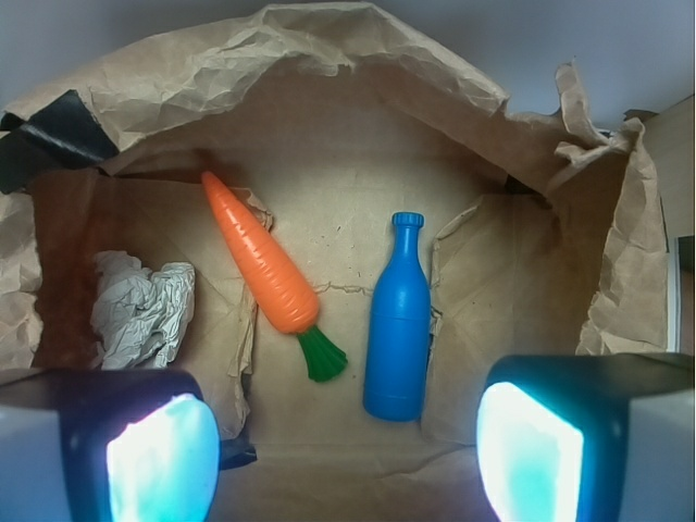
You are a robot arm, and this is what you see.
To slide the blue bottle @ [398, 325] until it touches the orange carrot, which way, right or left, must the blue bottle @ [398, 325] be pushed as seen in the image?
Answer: left
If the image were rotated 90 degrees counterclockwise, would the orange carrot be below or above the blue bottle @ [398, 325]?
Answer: below
